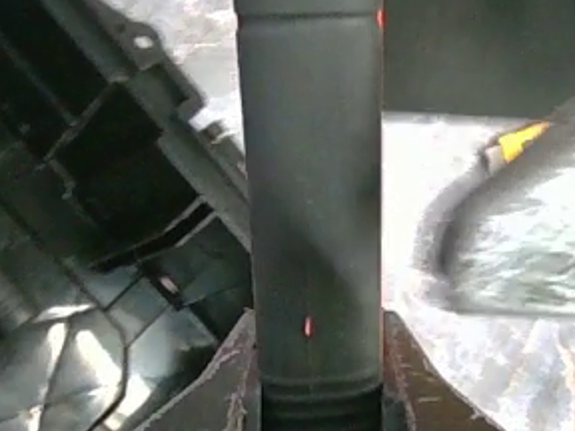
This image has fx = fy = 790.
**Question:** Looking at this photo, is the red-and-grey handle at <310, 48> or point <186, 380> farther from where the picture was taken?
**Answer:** Point <186, 380> is more distant.

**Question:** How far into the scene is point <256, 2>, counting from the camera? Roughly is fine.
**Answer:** Looks like 8 centimetres.

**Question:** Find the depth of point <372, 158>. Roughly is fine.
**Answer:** I'd estimate 9 centimetres.

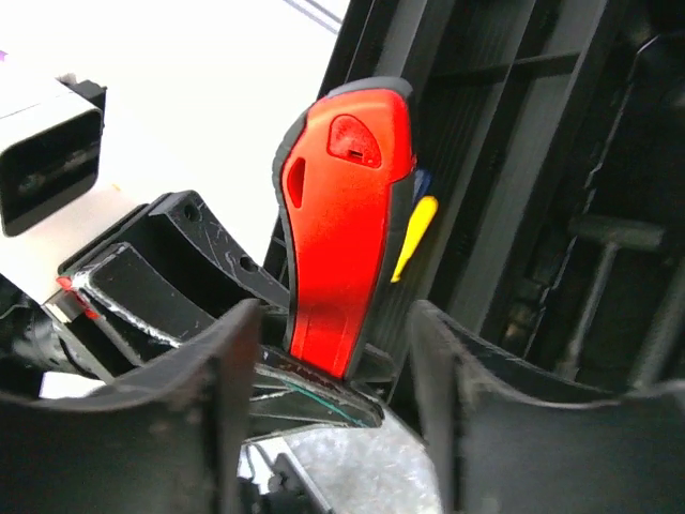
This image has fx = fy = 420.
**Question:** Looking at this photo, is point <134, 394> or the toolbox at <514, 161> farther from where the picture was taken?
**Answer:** The toolbox at <514, 161> is more distant.

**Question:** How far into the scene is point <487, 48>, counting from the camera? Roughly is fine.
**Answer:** Looks like 36 centimetres.

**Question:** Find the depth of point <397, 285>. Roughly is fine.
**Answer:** I'd estimate 39 centimetres.

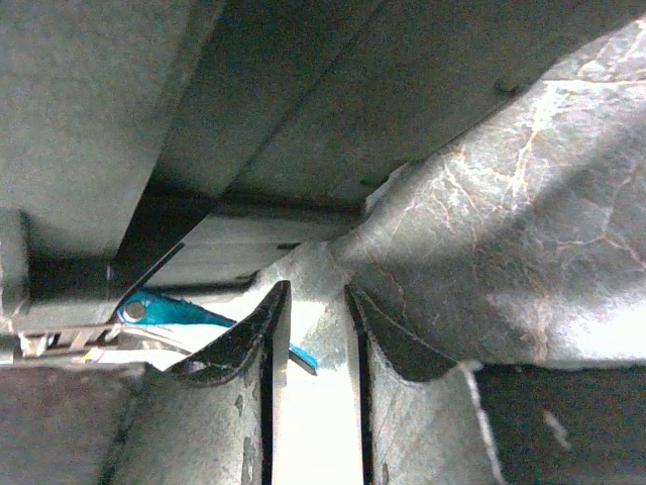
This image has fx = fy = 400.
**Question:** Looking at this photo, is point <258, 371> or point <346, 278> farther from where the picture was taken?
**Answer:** Point <346, 278> is more distant.

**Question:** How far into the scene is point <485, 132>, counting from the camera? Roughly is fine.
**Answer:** Looks like 11 centimetres.

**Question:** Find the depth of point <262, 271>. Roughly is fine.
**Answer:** I'd estimate 22 centimetres.

